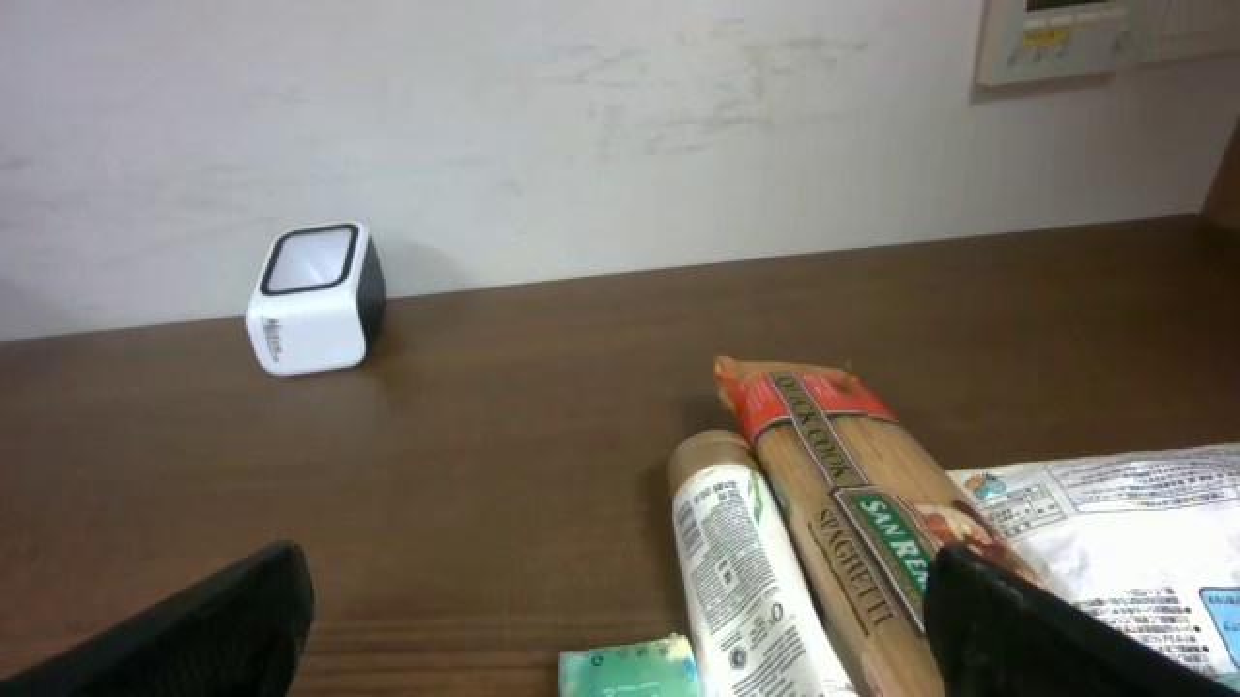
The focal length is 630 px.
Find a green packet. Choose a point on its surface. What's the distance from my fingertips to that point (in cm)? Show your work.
Where the fingertips would meet: at (613, 576), depth ≈ 9.5 cm
Green packet: at (648, 668), depth ≈ 23.5 cm
Ahead = object depth − fingertip depth = 23.5 − 9.5 = 14.0 cm
Right of the fingertips ≈ 1.3 cm
Down from the fingertips ≈ 8.7 cm
Total distance = √(ahead² + right² + down²) = √(14.0² + 1.3² + 8.7²) = 16.5 cm
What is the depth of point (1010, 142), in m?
0.568
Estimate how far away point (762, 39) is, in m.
0.526
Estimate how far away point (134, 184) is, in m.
0.586
